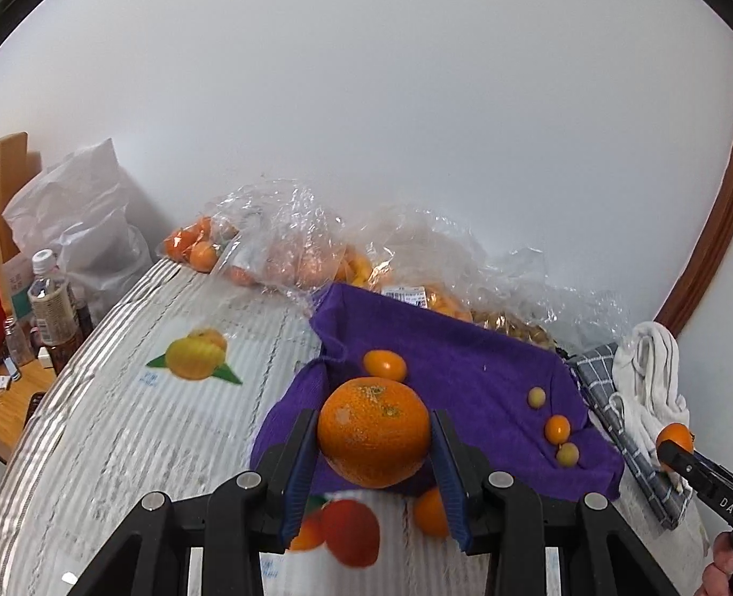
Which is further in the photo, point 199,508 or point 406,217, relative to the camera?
point 406,217

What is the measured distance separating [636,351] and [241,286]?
607mm

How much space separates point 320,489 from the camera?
0.195 m

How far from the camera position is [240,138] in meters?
0.411

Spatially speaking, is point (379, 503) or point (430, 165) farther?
point (430, 165)

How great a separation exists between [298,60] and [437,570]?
568 mm

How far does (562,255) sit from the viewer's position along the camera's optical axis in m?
0.489

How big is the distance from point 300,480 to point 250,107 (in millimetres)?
473

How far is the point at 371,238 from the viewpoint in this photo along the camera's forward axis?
418 millimetres

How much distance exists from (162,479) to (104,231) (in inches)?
13.75

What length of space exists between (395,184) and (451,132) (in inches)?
4.36

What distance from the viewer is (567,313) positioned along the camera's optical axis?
0.405 meters

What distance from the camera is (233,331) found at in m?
0.301

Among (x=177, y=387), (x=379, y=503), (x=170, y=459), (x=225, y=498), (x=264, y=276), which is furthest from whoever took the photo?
(x=264, y=276)

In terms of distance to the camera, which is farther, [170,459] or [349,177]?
[349,177]

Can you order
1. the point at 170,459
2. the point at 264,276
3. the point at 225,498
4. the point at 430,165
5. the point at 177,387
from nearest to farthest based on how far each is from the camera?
the point at 225,498, the point at 170,459, the point at 177,387, the point at 264,276, the point at 430,165

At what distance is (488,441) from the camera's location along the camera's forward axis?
0.918 ft

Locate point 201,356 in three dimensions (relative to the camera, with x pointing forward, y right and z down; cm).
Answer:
(26.1, -14.6, 4.9)

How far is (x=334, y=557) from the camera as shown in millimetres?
159

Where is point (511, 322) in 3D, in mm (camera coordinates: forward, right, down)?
(445, 210, 32)

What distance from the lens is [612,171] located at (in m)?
0.410

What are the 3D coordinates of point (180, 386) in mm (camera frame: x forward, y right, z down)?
(229, -152, 67)

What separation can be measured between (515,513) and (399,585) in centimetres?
16.8
